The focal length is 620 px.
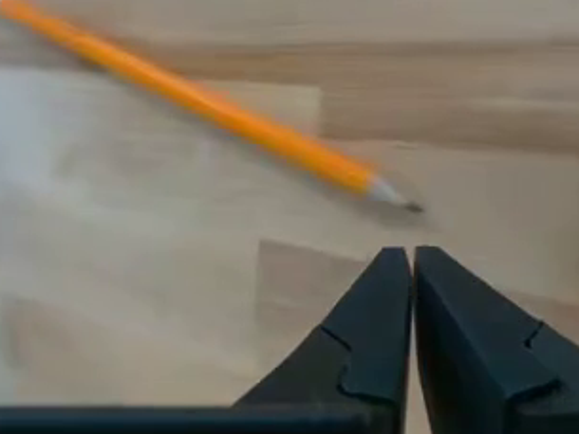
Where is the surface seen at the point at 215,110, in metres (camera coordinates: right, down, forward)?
(-0.020, -0.030, 0.177)

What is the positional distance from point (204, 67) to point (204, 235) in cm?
5.0

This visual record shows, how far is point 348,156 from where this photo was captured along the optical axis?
155 mm

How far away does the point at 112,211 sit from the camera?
21.3 cm

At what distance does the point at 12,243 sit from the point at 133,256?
0.068m

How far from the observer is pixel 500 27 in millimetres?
127

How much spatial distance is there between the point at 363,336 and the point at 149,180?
140 millimetres

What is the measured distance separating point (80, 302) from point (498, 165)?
0.526 feet

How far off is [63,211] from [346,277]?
11.6 cm

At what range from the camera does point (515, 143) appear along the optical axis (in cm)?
12.9

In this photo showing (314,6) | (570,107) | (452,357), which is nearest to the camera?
(452,357)

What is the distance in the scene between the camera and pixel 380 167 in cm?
15.0

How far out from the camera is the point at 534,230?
5.14 inches

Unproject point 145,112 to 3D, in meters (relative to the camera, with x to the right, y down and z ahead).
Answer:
(-0.044, -0.033, 0.196)

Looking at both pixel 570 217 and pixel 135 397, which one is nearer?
pixel 570 217

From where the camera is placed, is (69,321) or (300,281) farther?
(69,321)

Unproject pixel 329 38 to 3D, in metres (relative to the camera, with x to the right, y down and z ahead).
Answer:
(0.010, -0.045, 0.152)

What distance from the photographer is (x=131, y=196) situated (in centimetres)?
20.6

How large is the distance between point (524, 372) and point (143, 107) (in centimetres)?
15.8

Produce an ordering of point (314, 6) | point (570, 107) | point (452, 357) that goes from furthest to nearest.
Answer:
1. point (314, 6)
2. point (570, 107)
3. point (452, 357)

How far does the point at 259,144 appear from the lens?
0.171 meters

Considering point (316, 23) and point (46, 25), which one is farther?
point (46, 25)

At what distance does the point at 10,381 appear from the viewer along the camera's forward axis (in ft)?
0.882
